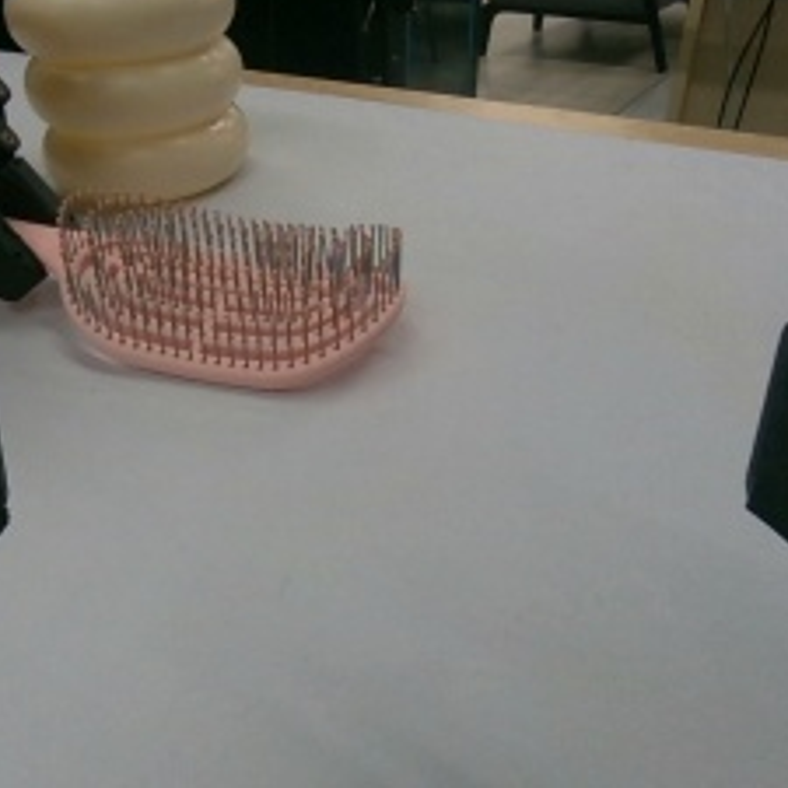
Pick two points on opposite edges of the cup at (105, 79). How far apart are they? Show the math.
Actual size ≈ 9.7 cm
Endpoints: (26, 87), (238, 66)
Size in pixels = √((238 - 26)² + (87 - 66)²) = 213 px
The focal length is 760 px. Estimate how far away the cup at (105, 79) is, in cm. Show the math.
Depth = focal length × actual size / size in pixels = 760 × 9.7 / 213 = 34.6 cm
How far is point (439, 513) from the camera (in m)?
0.19
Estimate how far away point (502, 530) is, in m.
0.18
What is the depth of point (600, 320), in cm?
25.9
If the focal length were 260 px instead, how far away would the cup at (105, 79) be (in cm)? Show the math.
Depth = focal length × actual size / size in pixels = 260 × 9.7 / 213 = 11.8 cm
